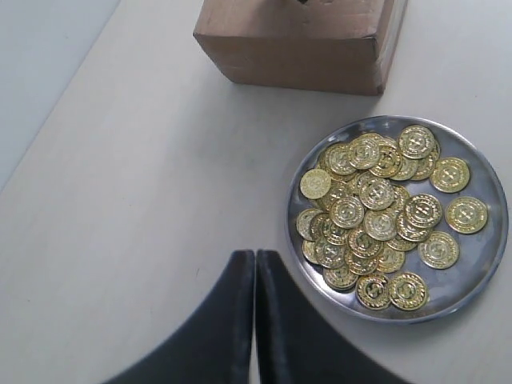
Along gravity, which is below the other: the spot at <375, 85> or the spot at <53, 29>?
the spot at <375, 85>
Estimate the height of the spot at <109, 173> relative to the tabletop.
about 0.0 cm
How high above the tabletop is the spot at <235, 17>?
about 10.4 cm
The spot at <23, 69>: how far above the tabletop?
about 7.1 cm
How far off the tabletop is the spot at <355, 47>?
about 9.4 cm
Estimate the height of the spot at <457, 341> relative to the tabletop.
about 0.0 cm
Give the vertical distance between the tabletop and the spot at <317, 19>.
about 10.5 cm
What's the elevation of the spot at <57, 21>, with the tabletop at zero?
about 6.6 cm
